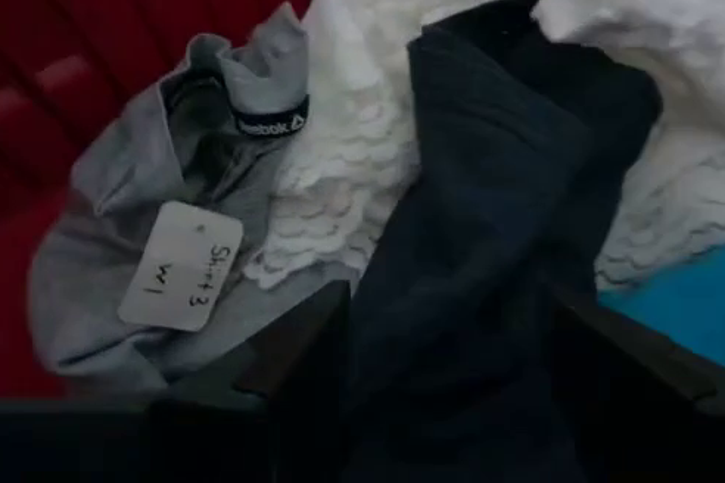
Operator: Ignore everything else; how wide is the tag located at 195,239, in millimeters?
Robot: about 34 mm
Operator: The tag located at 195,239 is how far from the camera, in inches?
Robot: about 7.9 in
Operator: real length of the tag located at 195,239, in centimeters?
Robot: about 5.0 cm
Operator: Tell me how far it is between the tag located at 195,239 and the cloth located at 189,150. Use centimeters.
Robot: about 4.2 cm
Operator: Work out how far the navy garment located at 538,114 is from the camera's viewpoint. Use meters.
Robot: about 0.168 m
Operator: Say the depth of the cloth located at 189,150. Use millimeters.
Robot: about 212 mm
